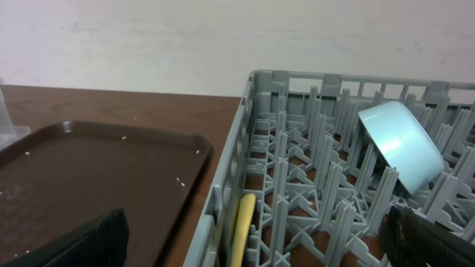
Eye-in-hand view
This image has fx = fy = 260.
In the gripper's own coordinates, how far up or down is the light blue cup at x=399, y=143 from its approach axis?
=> 0.054 m down
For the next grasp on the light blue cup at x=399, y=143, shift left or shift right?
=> Right
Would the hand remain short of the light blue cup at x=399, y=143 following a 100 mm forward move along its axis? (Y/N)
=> Y
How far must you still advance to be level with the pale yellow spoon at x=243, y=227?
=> 0.130 m
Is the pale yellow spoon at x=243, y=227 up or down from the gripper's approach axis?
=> Down
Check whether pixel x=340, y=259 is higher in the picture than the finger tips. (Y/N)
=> N
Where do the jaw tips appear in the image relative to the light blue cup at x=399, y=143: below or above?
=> Below
